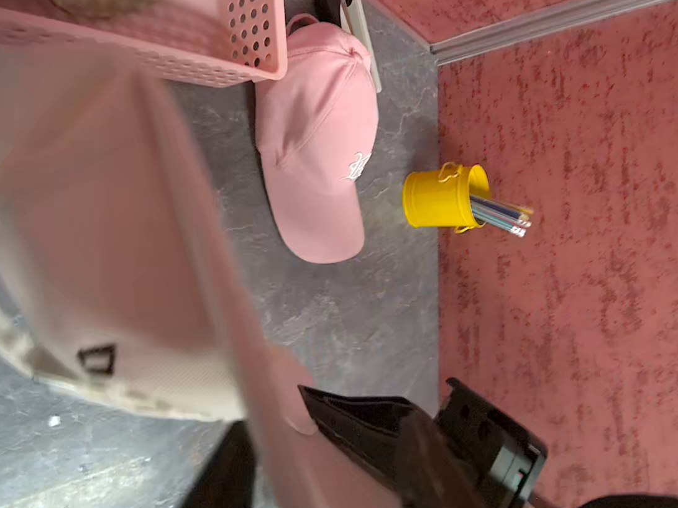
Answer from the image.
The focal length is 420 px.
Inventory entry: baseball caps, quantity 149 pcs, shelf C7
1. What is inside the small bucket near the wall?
pencils
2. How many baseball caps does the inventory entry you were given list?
149 pcs
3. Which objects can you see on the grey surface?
caps, a basket, a small bucket with pencils
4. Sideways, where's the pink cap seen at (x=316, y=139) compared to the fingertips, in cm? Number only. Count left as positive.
1.2
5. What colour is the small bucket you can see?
yellow
